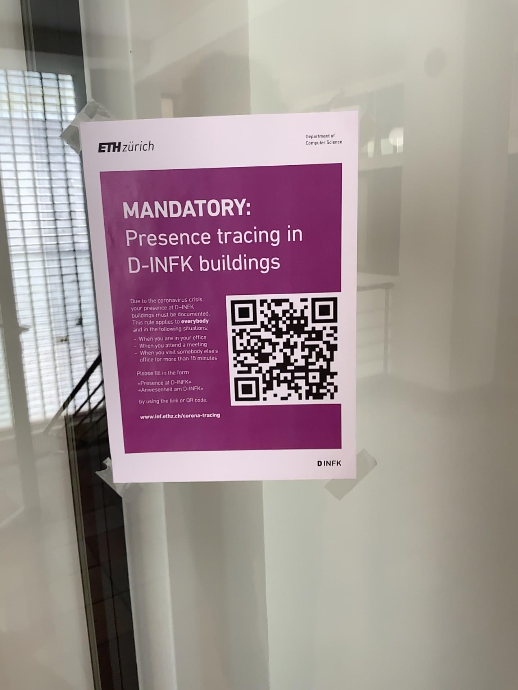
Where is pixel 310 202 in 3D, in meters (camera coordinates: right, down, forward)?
(0.04, -0.11, 0.45)

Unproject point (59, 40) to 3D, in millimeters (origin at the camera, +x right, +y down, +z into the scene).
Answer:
(-288, -432, 840)

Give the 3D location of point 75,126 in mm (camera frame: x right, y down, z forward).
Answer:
(-162, -187, 513)

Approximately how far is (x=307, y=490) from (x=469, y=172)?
65 cm

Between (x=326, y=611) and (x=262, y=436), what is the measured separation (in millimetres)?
820

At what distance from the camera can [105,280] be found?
47 centimetres

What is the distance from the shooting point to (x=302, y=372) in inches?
18.8

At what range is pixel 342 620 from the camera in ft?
3.73

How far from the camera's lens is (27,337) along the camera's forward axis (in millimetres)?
1144

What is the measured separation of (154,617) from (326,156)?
910 millimetres

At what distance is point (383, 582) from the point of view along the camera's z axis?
1.07m

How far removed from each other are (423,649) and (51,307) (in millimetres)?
913

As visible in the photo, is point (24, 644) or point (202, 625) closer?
point (202, 625)

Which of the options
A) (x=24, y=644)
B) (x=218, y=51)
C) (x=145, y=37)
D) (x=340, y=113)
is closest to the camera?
(x=340, y=113)

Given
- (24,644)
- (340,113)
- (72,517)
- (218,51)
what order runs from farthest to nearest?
1. (24,644)
2. (72,517)
3. (218,51)
4. (340,113)

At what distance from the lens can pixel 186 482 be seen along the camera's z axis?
0.97 meters

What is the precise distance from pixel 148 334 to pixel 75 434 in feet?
1.92

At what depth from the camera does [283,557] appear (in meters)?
1.20

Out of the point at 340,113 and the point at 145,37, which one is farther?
the point at 145,37

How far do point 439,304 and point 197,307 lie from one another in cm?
56

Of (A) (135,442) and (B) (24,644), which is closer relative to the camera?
(A) (135,442)

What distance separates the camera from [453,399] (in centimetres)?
93

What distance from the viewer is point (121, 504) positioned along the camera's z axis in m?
1.02
